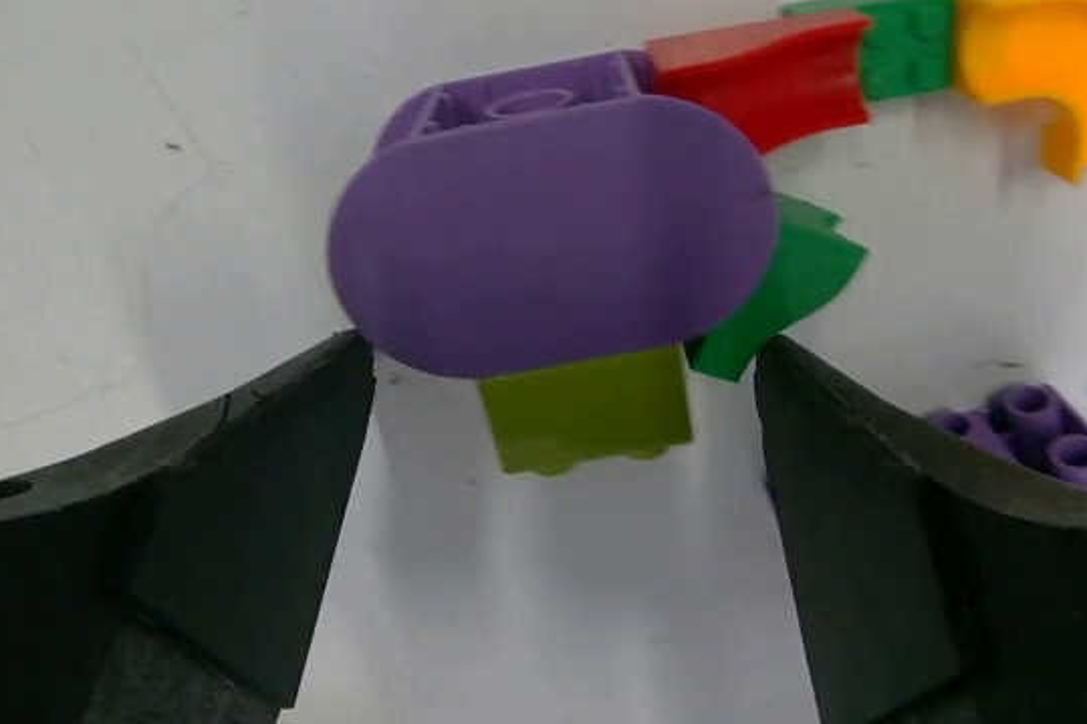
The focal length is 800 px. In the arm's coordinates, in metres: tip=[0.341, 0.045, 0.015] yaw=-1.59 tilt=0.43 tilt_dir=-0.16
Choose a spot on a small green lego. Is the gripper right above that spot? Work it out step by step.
Small green lego: pixel (565, 416)
Going straight down, the gripper lands at: (560, 350)
Gap right in the picture ≈ 0.000 m
Gap up in the picture ≈ 0.004 m
Picture right, in the arm's axes = (cos(yaw), sin(yaw)) = (cos(-1.59), sin(-1.59)) = (-0.019, -1.000)
Picture up, in the arm's axes = (-sin(yaw), cos(yaw)) = (1.000, -0.019)
Move = gap right × picture right + gap up × picture up = 0.000 × (-0.019, -1.000) + 0.004 × (1.000, -0.019) = (0.004, 0.000) m
Target = tip + move = (0.341, 0.045) + (0.004, 0.000) = (0.345, 0.045) m
Length of the move = √(0.004² + 0.000²) = 0.004 m
Lined up (within 0.02 m)? 0.004 < 0.02, so yes
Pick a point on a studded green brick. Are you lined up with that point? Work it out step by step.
Studded green brick: pixel (906, 55)
Going straight down, the gripper lands at: (560, 350)
Gap right in the picture ≈ 0.054 m
Gap up in the picture ≈ 0.056 m
Picture right, in the arm's axes = (cos(yaw), sin(yaw)) = (cos(-1.59), sin(-1.59)) = (-0.019, -1.000)
Picture up, in the arm's axes = (-sin(yaw), cos(yaw)) = (1.000, -0.019)
Move = gap right × picture right + gap up × picture up = 0.054 × (-0.019, -1.000) + 0.056 × (1.000, -0.019) = (0.055, -0.055) m
Target = tip + move = (0.341, 0.045) + (0.055, -0.055) = (0.396, -0.010) m
Length of the move = √(0.055² + (-0.055)²) = 0.078 m
Lined up (within 0.02 m)? 0.078 ≥ 0.02, so no
